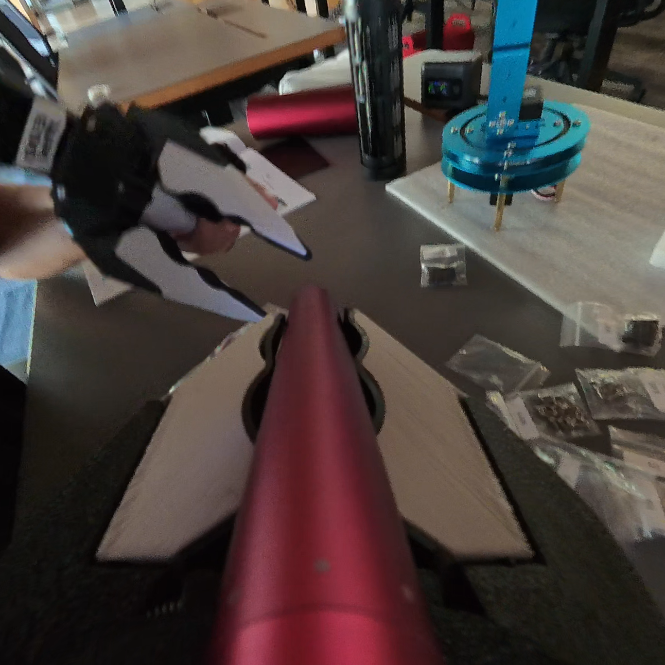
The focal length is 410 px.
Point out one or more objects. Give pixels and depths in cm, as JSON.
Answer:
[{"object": "blue round stand", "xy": [512, 136], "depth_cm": 37.5}, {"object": "dark counter", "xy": [357, 248], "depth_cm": 43.7}]

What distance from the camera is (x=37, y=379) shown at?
1.242 ft

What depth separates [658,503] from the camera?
0.700ft

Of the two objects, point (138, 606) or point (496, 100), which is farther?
point (496, 100)

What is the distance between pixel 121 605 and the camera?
0.053m

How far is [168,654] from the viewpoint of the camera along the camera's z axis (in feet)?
0.149

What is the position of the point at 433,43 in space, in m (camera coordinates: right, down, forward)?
(0.535, -1.544, 2.367)

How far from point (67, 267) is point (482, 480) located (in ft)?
1.366

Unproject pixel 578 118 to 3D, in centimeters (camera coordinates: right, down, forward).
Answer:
(21.2, -18.3, 38.1)

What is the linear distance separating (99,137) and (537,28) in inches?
90.81

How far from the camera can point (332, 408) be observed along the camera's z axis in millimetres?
67

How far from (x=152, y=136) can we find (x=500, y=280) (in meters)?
0.287

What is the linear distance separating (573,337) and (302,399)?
298mm

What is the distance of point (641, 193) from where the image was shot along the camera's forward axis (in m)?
0.412

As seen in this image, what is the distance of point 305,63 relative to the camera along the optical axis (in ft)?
3.944

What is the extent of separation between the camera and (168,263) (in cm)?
23.1

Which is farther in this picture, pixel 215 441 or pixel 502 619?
pixel 215 441

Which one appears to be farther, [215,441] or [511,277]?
[511,277]
